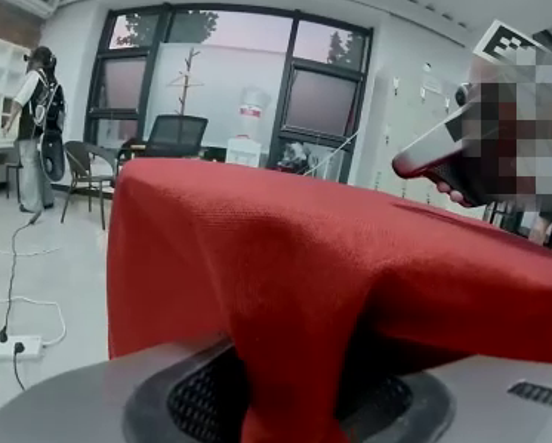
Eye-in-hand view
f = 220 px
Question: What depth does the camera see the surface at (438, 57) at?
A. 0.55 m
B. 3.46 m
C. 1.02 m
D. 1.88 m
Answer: D.

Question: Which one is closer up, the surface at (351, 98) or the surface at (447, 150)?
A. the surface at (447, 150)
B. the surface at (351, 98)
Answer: A.

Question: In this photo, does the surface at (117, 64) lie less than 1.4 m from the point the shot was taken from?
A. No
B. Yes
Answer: A.

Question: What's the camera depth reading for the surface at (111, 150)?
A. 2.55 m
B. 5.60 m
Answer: A.

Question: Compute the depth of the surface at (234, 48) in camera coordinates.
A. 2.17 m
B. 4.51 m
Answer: A.

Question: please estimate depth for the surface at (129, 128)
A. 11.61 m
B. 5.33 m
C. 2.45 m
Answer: C.

